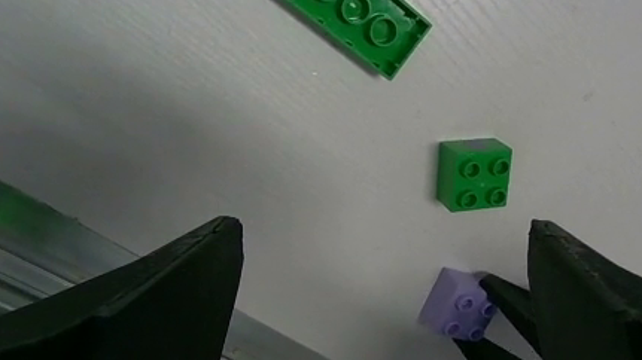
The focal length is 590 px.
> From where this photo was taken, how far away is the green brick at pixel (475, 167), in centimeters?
28.7 centimetres
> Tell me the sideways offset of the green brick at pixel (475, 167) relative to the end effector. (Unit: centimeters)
4.0 centimetres right
